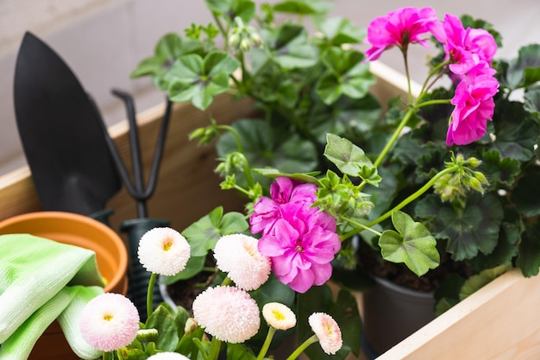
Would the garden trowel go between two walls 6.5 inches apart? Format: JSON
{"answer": true}
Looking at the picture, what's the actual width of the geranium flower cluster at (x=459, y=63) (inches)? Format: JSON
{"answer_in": 3.3}
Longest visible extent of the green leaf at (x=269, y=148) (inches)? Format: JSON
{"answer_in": 3.5}
